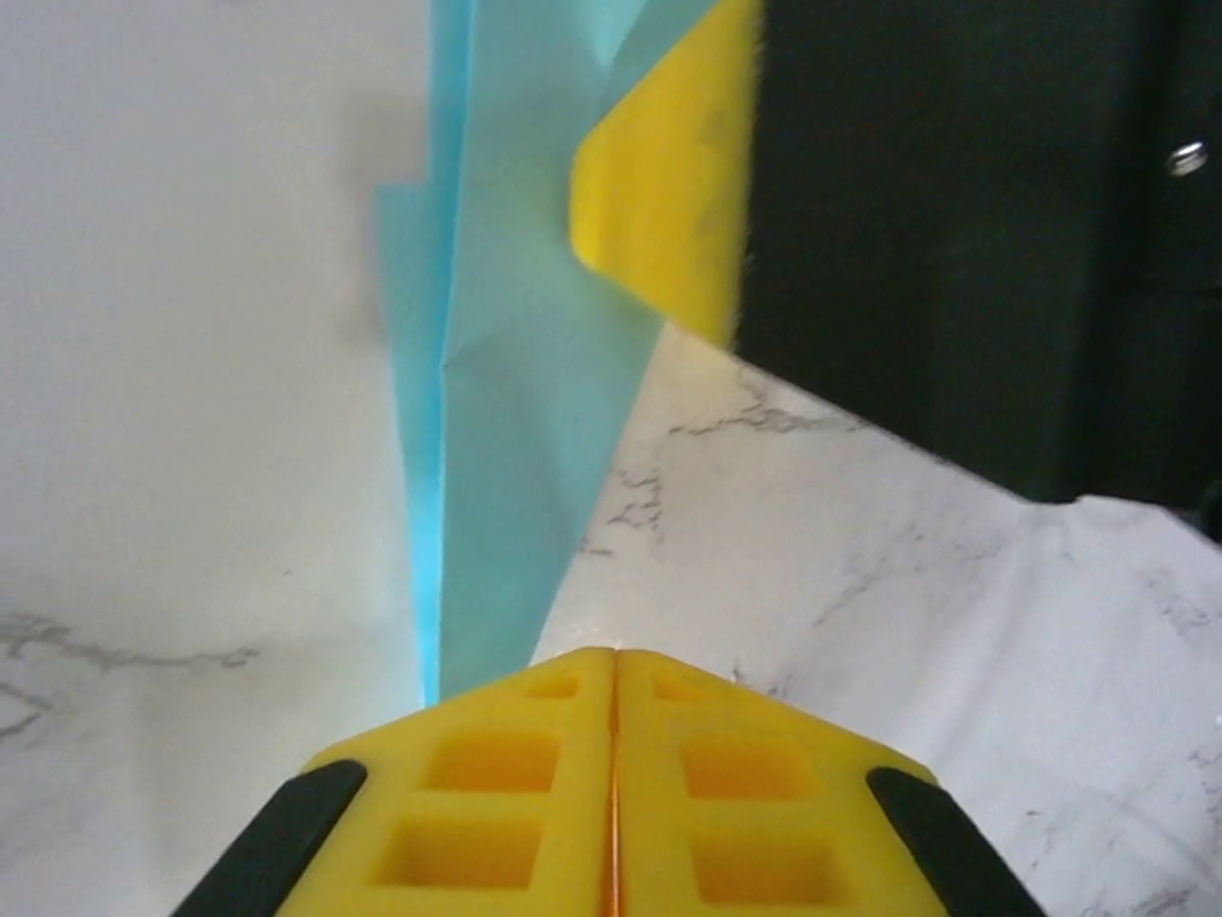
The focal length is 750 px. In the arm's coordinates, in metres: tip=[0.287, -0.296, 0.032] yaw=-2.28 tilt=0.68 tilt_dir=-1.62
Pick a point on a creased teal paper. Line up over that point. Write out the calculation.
Creased teal paper: pixel (545, 352)
Going straight down, the gripper lands at: (541, 637)
Error right in the picture: about 0.000 m
Error up in the picture: about 0.043 m
Picture right, in the arm's axes = (cos(yaw), sin(yaw)) = (cos(-2.28), sin(-2.28)) = (-0.651, -0.759)
Picture up, in the arm's axes = (-sin(yaw), cos(yaw)) = (0.759, -0.651)
Move = error right * picture right + error up * picture up = 0.000 * (-0.651, -0.759) + 0.043 * (0.759, -0.651) = (0.033, -0.028) m
Target = tip + move = (0.287, -0.296) + (0.033, -0.028) = (0.320, -0.324) m
Distance to move = sqrt(0.033^2 + (-0.028)^2) = 0.043 m
Lined up already (within 0.02 m)? 0.043 >= 0.02, so no
